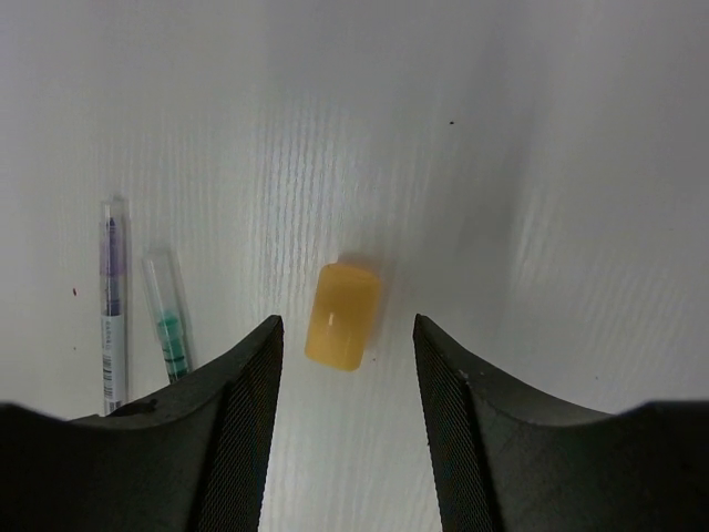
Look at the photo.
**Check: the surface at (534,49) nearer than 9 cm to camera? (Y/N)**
N

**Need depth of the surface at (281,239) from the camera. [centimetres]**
Somewhere near 18 cm.

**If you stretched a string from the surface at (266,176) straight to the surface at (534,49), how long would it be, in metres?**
Just about 0.11 m.

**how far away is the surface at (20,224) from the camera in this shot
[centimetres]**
Maybe 21 cm.

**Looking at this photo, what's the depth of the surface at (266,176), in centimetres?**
I'd say 17 cm.

